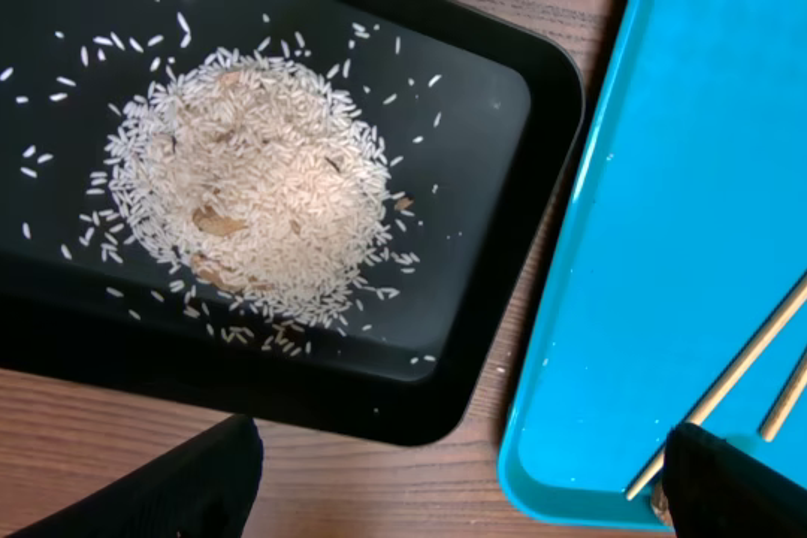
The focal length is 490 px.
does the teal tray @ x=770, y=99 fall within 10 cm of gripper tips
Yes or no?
No
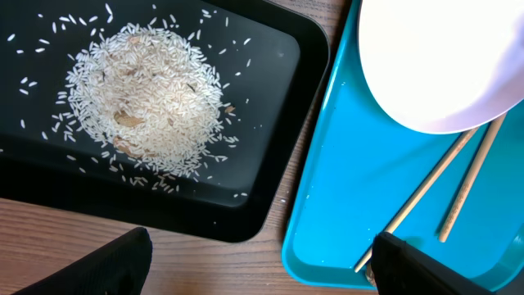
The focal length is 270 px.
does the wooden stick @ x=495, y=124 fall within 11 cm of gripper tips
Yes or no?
No
